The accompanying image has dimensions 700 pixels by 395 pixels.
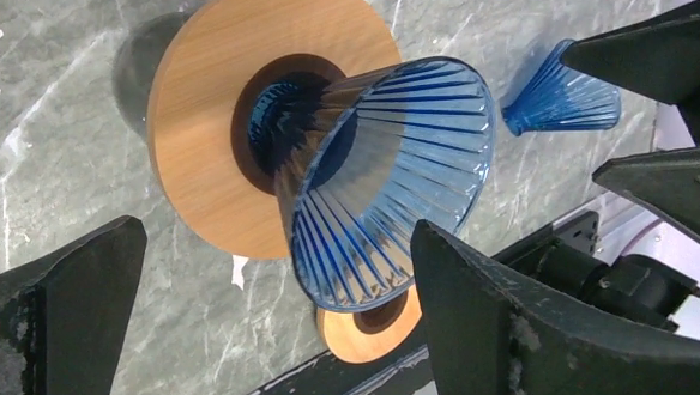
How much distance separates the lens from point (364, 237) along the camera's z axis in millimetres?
212

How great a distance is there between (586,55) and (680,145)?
1.863ft

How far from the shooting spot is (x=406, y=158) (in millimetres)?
219

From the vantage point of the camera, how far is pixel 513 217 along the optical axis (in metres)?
0.593

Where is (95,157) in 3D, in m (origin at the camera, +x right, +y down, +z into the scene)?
(-0.157, -0.024, 0.303)

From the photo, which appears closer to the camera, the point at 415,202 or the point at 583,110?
the point at 415,202

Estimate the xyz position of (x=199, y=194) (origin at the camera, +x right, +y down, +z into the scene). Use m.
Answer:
(-0.059, -0.001, 0.198)

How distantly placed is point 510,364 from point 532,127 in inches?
18.26

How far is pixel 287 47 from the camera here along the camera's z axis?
0.199 metres

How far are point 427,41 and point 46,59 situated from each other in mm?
290

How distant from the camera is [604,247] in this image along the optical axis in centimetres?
74.2

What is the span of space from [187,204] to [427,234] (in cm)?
10.2

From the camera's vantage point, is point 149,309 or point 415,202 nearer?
point 415,202

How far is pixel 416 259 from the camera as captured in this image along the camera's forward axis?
0.147 m

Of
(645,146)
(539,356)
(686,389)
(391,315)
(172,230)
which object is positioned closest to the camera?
(686,389)

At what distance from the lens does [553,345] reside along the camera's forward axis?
72 millimetres

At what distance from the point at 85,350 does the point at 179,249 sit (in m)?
0.262

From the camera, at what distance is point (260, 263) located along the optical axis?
1.332 feet

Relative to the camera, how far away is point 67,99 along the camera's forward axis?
282 mm

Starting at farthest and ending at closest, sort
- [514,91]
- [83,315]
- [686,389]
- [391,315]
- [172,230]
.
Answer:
[514,91], [391,315], [172,230], [83,315], [686,389]

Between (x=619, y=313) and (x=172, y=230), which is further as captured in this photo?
(x=619, y=313)

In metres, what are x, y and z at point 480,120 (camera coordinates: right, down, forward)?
(0.047, -0.029, 0.195)
